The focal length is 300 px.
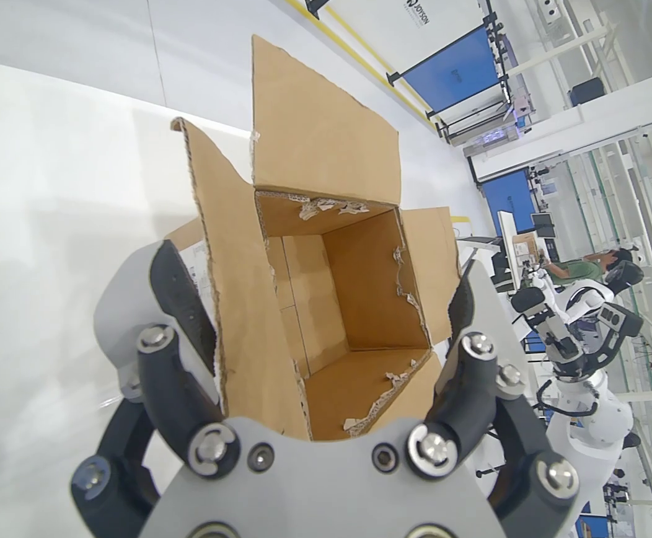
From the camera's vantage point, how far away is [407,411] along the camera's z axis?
0.348 m

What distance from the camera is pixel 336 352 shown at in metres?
0.524

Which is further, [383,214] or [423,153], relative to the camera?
[423,153]

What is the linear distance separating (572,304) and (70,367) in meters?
2.805

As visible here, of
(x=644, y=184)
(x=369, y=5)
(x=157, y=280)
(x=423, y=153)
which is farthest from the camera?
(x=644, y=184)

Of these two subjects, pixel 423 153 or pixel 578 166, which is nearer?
pixel 423 153

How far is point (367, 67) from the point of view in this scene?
2.515m

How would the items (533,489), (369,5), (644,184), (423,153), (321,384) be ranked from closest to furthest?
(533,489), (321,384), (369,5), (423,153), (644,184)

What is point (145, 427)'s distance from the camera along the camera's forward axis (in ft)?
0.278

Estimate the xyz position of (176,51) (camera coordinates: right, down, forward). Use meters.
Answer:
(-0.590, -0.853, 1.064)

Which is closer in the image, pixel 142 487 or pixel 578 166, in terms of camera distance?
pixel 142 487

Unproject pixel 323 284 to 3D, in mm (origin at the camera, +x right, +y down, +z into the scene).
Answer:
(-4, 27, 529)

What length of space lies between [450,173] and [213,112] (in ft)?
12.461

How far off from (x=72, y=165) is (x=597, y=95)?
6.490 metres

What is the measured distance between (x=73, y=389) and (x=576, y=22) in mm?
6917

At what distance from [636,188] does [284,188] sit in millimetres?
6875

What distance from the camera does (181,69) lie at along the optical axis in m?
1.076

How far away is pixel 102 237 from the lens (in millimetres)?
290

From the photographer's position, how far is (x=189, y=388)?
2.99 inches

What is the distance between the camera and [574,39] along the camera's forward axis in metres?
4.052

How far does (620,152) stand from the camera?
454.1 cm

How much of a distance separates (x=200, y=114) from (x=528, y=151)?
17.841 ft

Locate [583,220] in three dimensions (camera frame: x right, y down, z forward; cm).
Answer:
(434.6, -80.0, 481.7)
